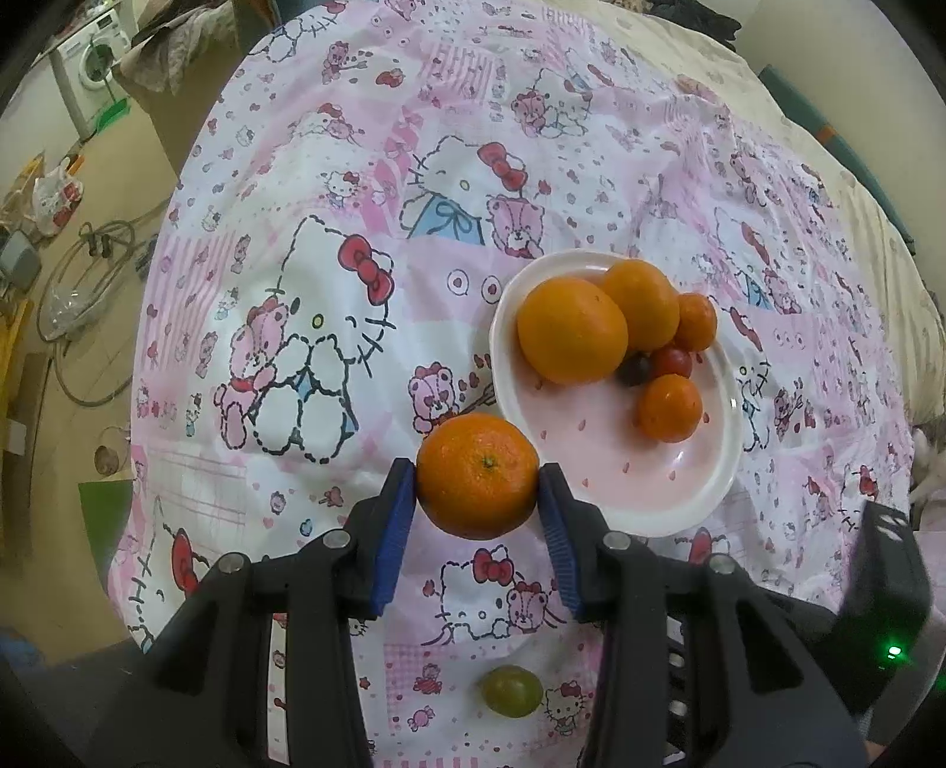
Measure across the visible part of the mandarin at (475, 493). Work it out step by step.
Physical size ≈ 4.3 cm
Endpoints: (473, 540), (480, 412)
Size in the image = √((480 - 473)² + (540 - 412)²) = 128 px
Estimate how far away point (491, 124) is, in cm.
29.2
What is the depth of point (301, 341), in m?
0.172
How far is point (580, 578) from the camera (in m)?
0.069
